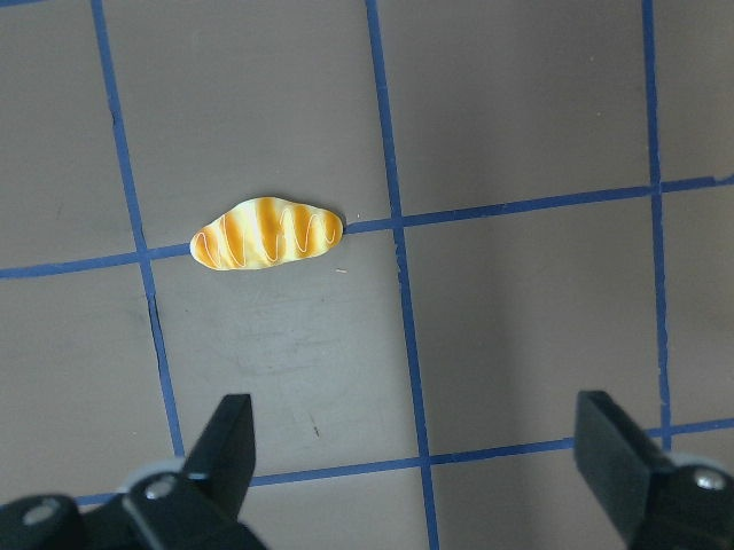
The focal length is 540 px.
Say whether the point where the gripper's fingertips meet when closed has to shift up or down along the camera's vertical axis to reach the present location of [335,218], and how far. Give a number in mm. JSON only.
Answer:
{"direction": "up", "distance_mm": 88}

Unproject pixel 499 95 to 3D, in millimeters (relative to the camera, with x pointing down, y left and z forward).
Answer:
(-158, -110, 478)

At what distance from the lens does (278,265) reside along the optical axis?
1.646 ft

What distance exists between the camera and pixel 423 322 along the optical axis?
20.09 inches

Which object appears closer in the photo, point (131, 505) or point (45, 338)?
point (131, 505)

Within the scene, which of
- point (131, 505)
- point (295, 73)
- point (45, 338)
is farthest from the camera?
point (45, 338)

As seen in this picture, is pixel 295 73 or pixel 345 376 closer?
pixel 295 73

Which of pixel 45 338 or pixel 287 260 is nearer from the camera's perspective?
pixel 287 260

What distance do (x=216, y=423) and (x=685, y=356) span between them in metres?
0.518

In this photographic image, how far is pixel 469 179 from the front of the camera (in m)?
0.489

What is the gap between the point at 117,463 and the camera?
1.748 feet

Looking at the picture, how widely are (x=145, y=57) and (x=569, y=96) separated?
37.8 cm

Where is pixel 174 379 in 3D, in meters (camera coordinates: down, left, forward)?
(0.103, 0.195, 0.519)

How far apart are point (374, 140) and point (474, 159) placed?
0.302 ft

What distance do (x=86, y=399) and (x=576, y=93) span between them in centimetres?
54.3

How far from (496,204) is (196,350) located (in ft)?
1.031

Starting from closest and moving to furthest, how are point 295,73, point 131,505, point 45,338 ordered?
point 131,505, point 295,73, point 45,338

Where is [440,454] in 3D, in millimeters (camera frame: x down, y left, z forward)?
(180, -64, 531)

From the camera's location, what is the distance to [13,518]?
0.090 meters

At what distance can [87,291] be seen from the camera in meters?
0.505

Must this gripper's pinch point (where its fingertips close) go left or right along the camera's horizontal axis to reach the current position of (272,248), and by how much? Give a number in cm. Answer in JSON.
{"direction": "left", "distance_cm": 10.2}

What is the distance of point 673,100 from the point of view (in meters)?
0.478

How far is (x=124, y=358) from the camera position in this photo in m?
0.515

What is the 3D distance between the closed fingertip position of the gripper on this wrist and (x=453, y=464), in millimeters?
409

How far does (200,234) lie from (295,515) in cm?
29.7

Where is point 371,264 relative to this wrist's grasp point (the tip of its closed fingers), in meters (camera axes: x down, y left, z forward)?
(-0.047, 0.017, 0.342)

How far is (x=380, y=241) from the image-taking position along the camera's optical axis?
498 mm
